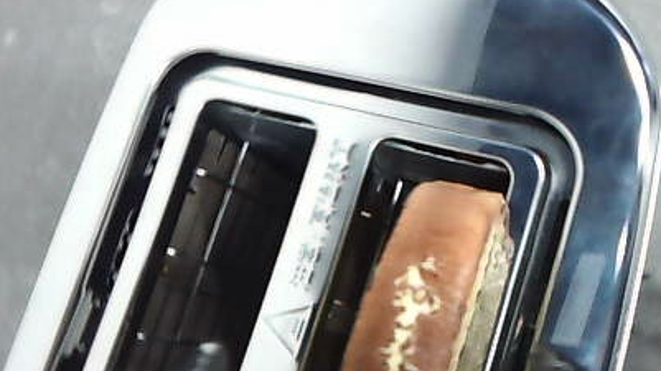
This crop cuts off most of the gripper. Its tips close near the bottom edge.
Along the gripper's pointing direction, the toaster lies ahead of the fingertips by 10 centimetres.
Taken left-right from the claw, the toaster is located 2 centimetres to the left.
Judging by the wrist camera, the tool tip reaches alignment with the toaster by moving up.
